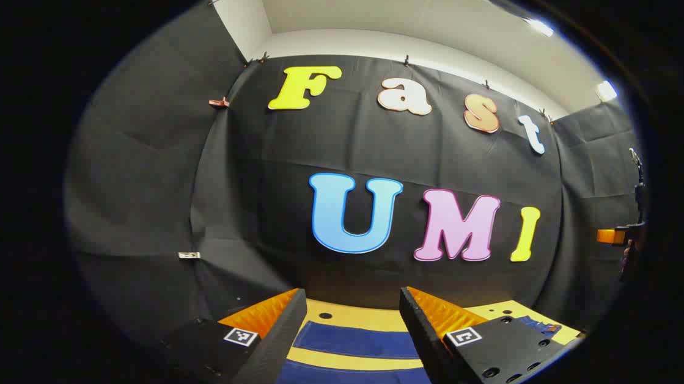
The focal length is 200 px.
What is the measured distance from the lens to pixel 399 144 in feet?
2.448

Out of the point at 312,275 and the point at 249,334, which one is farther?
the point at 312,275

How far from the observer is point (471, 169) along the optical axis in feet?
2.348

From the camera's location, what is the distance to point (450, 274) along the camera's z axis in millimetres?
665

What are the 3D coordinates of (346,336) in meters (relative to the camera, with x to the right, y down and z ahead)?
(0.006, 0.559, 0.499)

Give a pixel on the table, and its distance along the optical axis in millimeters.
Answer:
(355, 311), 708 millimeters

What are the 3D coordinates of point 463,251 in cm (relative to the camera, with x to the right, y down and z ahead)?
(50.3, 27.7, 66.9)

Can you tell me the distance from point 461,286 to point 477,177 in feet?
1.825

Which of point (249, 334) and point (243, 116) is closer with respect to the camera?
point (249, 334)

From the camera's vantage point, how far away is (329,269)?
28.13 inches

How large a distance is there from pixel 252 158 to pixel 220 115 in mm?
394

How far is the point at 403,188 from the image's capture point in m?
0.721

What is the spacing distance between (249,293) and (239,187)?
52.8 cm

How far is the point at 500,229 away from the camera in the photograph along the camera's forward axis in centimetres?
66.6

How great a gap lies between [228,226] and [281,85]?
2.613 feet

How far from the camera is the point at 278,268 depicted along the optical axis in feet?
2.453

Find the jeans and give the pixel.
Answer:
[355, 341]

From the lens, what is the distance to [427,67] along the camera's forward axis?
805 mm

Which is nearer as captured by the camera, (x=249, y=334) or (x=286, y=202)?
(x=249, y=334)
